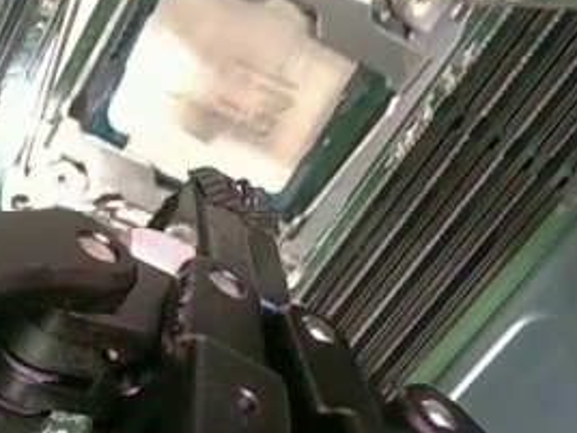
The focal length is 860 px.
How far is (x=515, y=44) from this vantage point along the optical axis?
19.3cm

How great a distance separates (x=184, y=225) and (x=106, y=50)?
5.0 centimetres

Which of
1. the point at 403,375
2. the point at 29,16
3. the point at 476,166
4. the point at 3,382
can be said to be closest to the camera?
the point at 3,382

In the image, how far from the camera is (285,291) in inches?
5.45

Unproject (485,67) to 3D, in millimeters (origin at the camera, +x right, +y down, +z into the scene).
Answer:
(41, -32, 194)

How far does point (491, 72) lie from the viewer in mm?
194

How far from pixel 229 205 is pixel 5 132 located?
62mm

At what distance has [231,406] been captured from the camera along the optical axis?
8.9 centimetres

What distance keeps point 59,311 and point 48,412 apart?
0.045 ft

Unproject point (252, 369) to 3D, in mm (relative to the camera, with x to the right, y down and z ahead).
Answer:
(-4, 18, 100)

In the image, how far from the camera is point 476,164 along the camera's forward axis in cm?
20.4

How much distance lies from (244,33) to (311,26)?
0.013 metres

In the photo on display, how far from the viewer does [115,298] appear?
0.353ft

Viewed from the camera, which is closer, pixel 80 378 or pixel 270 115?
pixel 80 378

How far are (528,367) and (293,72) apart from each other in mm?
91

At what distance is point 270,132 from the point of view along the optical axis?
187 mm

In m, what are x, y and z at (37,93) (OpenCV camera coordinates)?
(-0.054, -0.027, 0.180)

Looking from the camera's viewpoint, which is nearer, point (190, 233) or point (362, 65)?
point (190, 233)

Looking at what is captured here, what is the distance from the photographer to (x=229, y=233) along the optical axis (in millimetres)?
143

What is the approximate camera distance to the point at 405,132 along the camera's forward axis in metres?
0.199

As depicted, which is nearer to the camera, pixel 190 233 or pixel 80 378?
pixel 80 378

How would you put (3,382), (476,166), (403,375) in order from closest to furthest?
(3,382)
(476,166)
(403,375)
